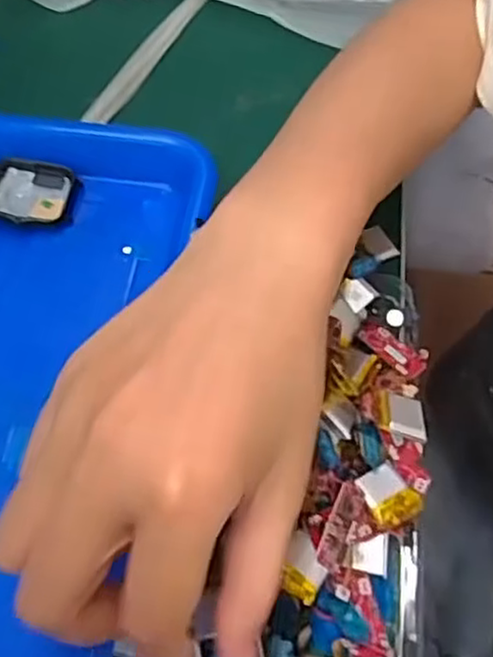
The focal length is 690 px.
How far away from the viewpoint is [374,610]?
0.933 feet

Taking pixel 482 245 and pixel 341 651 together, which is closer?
pixel 341 651

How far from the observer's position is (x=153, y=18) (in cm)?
44.5

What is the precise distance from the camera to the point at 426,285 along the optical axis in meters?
0.82

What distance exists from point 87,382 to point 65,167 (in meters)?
0.18

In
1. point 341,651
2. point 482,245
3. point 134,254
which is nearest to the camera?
point 341,651

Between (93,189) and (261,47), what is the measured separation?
0.533 feet

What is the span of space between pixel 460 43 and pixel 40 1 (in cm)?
28.2

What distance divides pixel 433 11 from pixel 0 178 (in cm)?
23.6

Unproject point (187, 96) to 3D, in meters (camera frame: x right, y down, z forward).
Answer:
(-0.041, -0.163, 0.463)

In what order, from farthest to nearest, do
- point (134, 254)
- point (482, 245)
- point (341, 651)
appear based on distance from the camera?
1. point (482, 245)
2. point (134, 254)
3. point (341, 651)

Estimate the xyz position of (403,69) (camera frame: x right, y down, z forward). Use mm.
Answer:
(73, -120, 305)

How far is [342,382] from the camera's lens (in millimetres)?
304

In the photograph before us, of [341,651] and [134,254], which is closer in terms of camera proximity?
[341,651]

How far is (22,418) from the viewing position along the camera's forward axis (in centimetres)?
30.7

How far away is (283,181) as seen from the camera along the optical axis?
0.25 m

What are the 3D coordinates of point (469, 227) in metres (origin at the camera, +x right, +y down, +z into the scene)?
(0.261, -0.124, 0.823)

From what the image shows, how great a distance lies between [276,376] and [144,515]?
0.172 ft

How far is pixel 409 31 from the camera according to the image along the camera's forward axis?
0.32 meters

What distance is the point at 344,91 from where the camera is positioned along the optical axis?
294 millimetres

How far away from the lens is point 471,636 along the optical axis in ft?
1.43

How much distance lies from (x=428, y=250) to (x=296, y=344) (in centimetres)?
64.7
